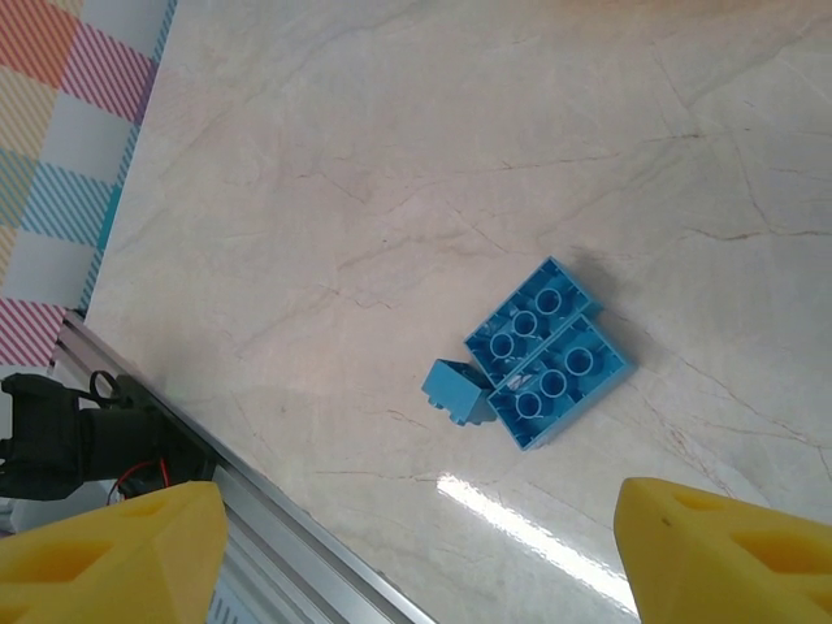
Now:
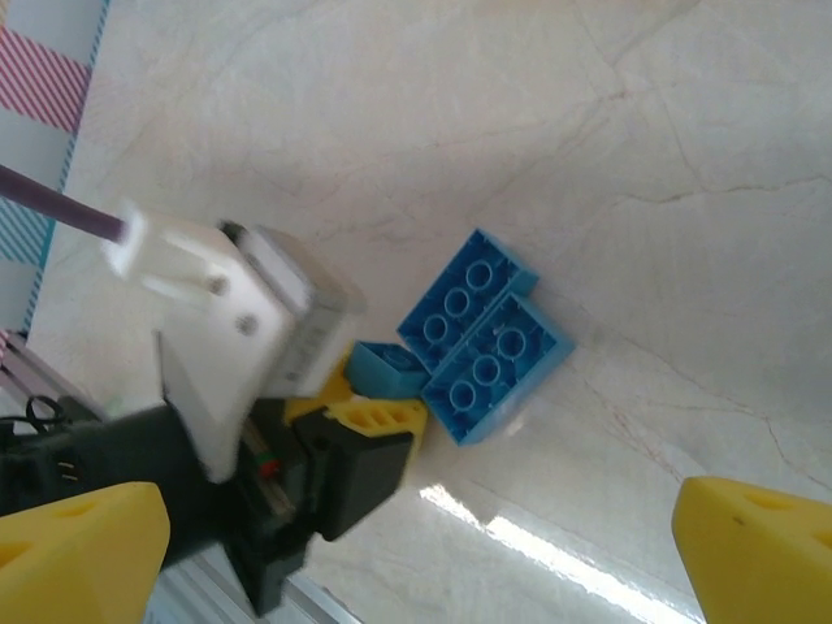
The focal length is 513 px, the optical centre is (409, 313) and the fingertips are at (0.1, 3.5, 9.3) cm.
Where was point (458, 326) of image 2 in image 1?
[524, 345]
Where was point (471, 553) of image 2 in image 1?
[526, 548]
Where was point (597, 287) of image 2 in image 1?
[661, 314]
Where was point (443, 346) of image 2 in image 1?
[510, 361]
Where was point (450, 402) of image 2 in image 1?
[516, 409]
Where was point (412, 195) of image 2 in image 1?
[482, 212]
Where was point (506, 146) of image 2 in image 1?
[578, 174]
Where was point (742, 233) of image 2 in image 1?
[806, 275]
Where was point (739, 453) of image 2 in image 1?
[790, 476]
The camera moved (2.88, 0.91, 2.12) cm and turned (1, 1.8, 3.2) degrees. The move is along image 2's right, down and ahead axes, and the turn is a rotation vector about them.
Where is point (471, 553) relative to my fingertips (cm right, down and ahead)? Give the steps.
In image 1: (526, 548)
Lens distortion: small
With the camera's turn undone = (526, 548) rotated by (-1, -1.8, -3.2) degrees = (523, 551)
Disparity in x = 523 - 471 = 52 px
Pixels from centre = 523 - 409 = 114 px
Depth = (focal length * move right - pixels from centre * move ahead) / disparity = (513 * 2.88 - 114 * 2.12) / 52 = (1477.44 - 241.68) / 52 = 1235.76 / 52 = 23.8 cm
Right of the camera = (x - centre x) * depth / focal length = (471 - 409) * 23.8 / 513 = 2.9 cm
Down from the camera = (y - centre y) * depth / focal length = (553 - 313) * 23.8 / 513 = 11.1 cm
From the fingertips = (right, down, depth) - fingertips = (2.9, 11.1, 23.8) - (0.1, 3.5, 9.3) = (2.8, 7.6, 14.5) cm
Between the fingers? no
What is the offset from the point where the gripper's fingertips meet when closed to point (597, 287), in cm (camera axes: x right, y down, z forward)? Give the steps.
In image 1: (661, 314)
Lens distortion: small
With the camera's turn undone = (661, 314) rotated by (-1, -1.8, -3.2) degrees = (641, 309)
Disparity in x = 641 - 597 = 44 px
Pixels from centre = 641 - 409 = 232 px
Depth = (focal length * move right - pixels from centre * move ahead) / disparity = (513 * 2.88 - 232 * 2.12) / 44 = (1477.44 - 491.84) / 44 = 985.6 / 44 = 22.4 cm
Right of the camera = (x - centre x) * depth / focal length = (597 - 409) * 22.4 / 513 = 8.2 cm
Down from the camera = (y - centre y) * depth / focal length = (287 - 313) * 22.4 / 513 = -1.1 cm
From the fingertips = (right, down, depth) - fingertips = (8.2, -1.1, 22.4) - (0.1, 3.5, 9.3) = (8.1, -4.6, 13.1) cm
Between the fingers? no
